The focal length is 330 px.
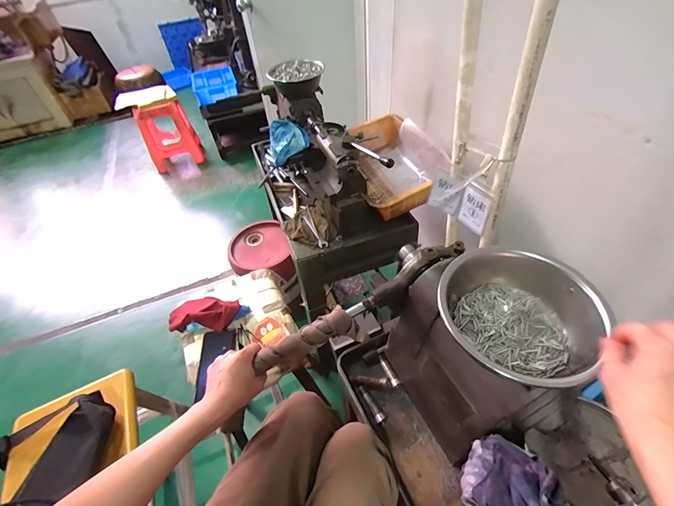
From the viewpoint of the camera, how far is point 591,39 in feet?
1.990

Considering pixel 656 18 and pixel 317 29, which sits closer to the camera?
pixel 656 18

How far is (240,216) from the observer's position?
2.387 metres

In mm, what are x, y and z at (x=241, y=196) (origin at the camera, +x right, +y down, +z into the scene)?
(-714, -423, 2438)

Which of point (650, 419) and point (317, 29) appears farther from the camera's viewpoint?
point (317, 29)

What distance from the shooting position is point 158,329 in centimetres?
161.5

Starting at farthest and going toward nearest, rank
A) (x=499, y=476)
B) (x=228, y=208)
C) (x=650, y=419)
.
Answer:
1. (x=228, y=208)
2. (x=499, y=476)
3. (x=650, y=419)

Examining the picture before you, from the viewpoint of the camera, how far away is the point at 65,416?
0.617m

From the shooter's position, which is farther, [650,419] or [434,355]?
[434,355]

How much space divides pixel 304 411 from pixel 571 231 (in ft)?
2.225

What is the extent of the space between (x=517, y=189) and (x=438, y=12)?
0.591 m

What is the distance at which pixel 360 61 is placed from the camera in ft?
5.176

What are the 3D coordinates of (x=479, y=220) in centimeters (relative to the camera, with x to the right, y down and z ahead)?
(27.3, -6.1, 62.2)

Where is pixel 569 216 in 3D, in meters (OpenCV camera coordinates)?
(0.512, -0.081, 0.717)

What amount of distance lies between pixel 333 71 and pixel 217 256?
167.7 cm

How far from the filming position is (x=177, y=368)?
1.494 metres

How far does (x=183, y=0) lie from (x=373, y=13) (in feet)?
5.174

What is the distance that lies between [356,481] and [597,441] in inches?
12.53

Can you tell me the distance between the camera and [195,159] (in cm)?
262.9

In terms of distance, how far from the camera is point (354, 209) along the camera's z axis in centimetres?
89.0

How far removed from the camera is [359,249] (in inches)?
36.65

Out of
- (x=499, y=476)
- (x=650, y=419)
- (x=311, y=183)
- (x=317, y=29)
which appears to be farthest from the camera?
(x=317, y=29)

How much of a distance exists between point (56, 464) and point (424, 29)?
137.9cm
